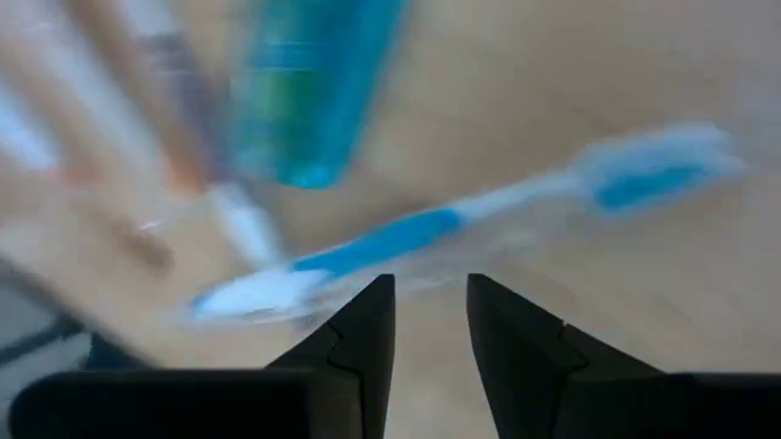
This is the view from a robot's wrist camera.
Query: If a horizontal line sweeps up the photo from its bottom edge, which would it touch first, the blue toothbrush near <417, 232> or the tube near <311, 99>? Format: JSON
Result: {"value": "the blue toothbrush"}
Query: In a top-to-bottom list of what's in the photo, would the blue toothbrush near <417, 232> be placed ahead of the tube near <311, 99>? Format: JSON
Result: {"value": "no"}
